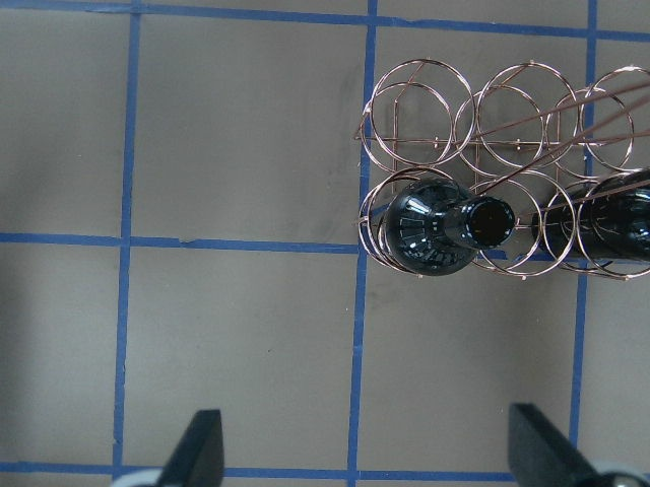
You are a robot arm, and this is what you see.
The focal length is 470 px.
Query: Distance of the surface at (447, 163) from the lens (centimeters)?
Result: 49.5 cm
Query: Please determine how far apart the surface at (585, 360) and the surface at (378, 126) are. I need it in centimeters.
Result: 33.6 cm
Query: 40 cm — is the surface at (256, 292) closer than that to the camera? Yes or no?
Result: No
